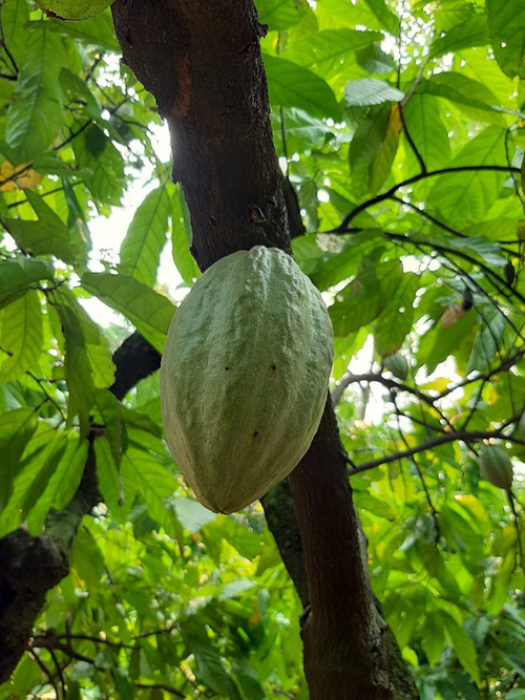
Question: How far from the green cacao pod at (x=245, y=376) is the spot at (x=209, y=76)? Answer in m.
Answer: 0.221 meters

Question: how much further back is the spot at (x=322, y=594) compared to the green cacao pod at (x=245, y=376)
Answer in m.
Answer: 0.247 meters

Question: I want to know how far the spot at (x=218, y=55) is from the camera. Answer in m.
Answer: 0.558 meters

